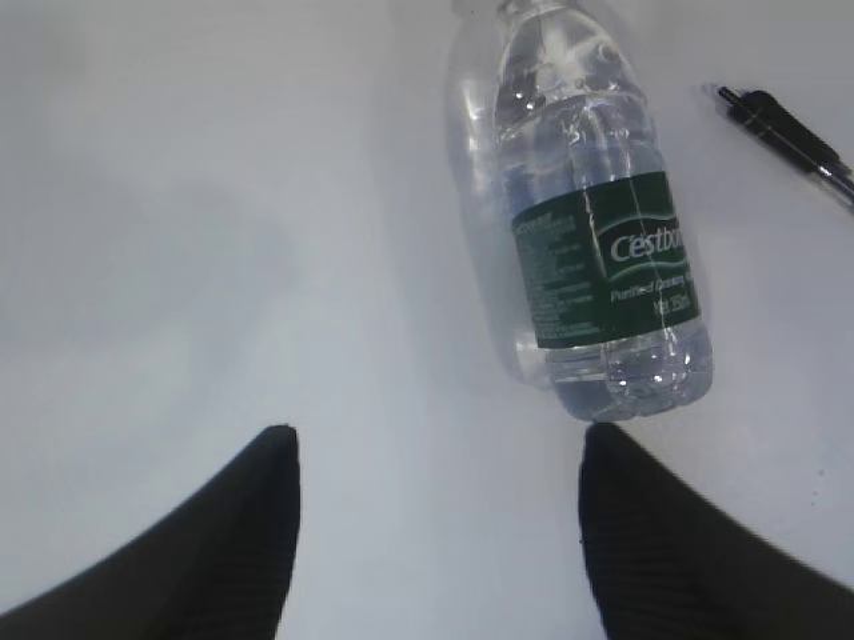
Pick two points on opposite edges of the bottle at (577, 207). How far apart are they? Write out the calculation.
Real span ≈ 5.6 cm
Edge pixels: (511, 225), (667, 184)
Apparent span = sqrt((667 - 511)^2 + (225 - 184)^2) = 161 px
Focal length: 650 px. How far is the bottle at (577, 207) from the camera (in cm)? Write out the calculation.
Depth = focal length * real span / apparent span = 650 * 5.6 / 161 = 22.6 cm
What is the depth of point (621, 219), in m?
0.224
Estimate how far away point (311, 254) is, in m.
0.283
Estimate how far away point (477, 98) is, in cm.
28.2
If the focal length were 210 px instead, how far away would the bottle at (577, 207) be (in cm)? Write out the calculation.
Depth = focal length * real span / apparent span = 210 * 5.6 / 161 = 7.3 cm
